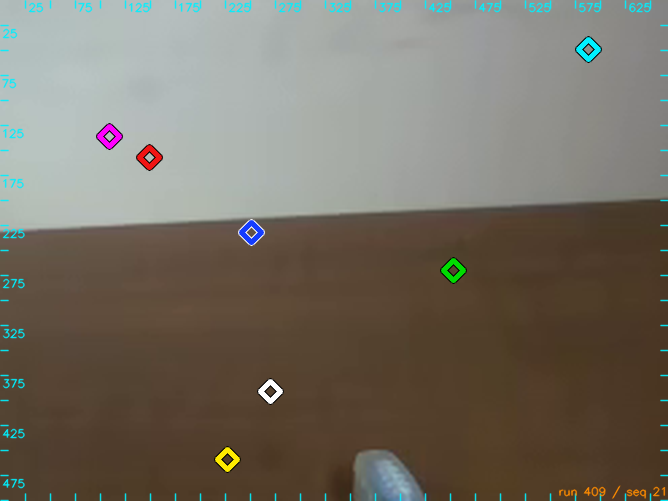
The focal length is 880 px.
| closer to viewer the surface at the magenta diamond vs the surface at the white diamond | The surface at the white diamond. |
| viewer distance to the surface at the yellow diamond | 38.5 cm. |
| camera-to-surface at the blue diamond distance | 60.9 cm. |
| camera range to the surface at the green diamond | 55.7 cm. |
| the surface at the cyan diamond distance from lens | 60.6 cm. |
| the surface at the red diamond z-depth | 60.3 cm. |
